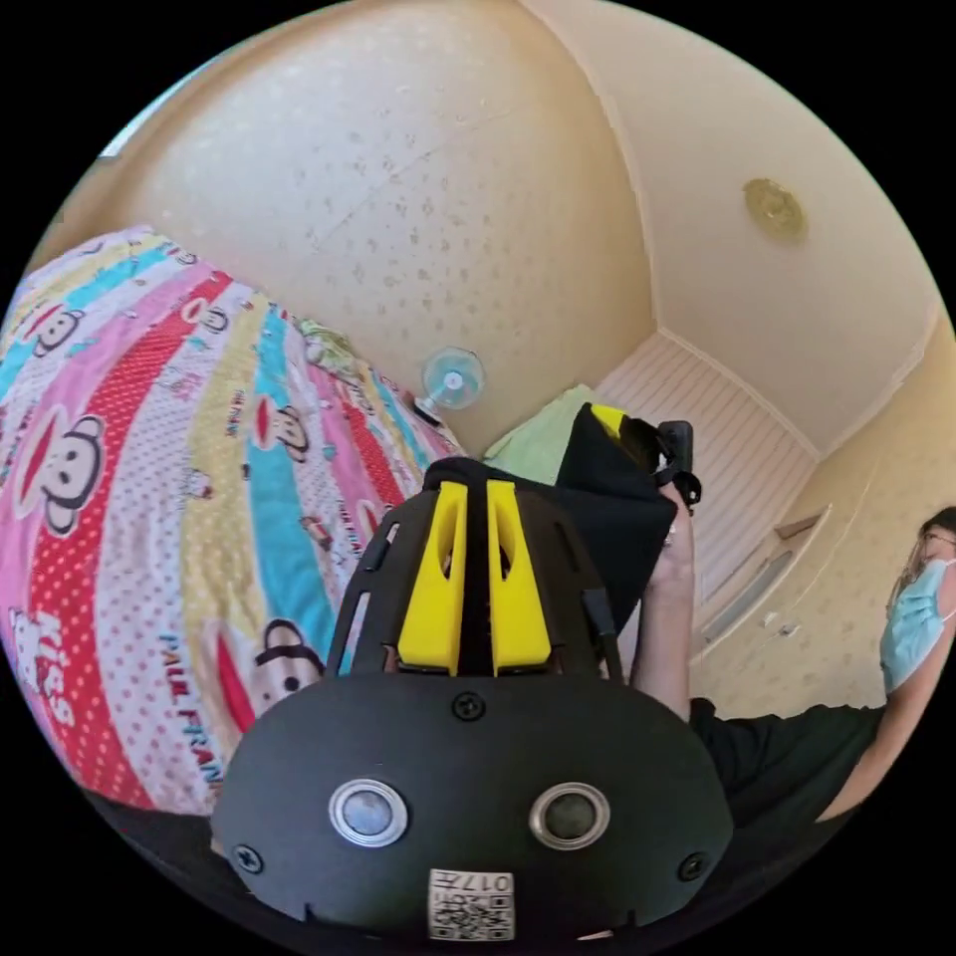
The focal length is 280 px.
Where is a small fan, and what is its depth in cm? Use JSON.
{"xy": [453, 379], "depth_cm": 185.6}
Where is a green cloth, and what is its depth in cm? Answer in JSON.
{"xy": [536, 449], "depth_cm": 293.9}
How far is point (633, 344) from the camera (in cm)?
317.2
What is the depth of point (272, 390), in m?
0.688
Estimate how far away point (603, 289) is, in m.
2.305
